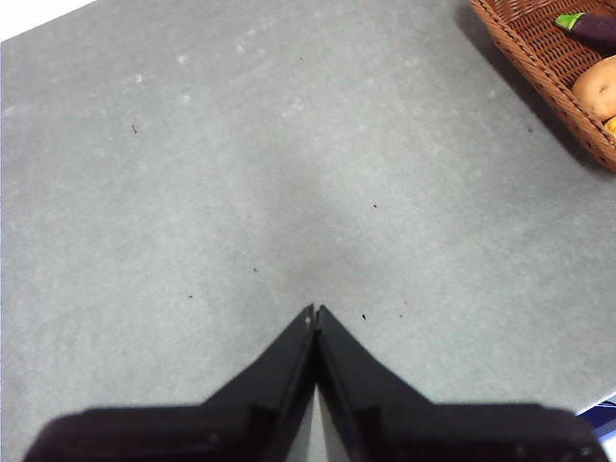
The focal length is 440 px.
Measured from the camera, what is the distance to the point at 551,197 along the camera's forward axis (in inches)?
17.58

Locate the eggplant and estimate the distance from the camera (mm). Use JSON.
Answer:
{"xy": [589, 27], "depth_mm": 491}

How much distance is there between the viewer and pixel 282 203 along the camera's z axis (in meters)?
0.490

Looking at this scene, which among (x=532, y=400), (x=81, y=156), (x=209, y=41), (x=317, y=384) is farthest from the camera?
(x=209, y=41)

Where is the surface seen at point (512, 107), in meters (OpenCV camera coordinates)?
(0.222, -0.140, 0.494)

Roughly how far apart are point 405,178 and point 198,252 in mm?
241

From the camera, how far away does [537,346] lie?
0.394 metres

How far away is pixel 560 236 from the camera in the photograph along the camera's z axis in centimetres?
43.1

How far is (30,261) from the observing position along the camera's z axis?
0.506 meters

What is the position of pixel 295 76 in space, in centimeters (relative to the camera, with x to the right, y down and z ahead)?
(-2.5, -20.1, 56.4)

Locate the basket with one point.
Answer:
(539, 58)

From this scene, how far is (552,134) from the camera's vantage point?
1.554ft

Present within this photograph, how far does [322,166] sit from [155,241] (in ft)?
0.682

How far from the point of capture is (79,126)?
582 millimetres

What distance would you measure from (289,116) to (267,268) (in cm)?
19.7

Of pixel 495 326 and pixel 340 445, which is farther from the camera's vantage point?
pixel 495 326

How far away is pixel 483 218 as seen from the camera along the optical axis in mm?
449

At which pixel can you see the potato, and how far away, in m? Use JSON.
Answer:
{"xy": [599, 89], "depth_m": 0.433}

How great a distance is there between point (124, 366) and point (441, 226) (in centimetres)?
35.0

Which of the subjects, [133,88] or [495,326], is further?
[133,88]
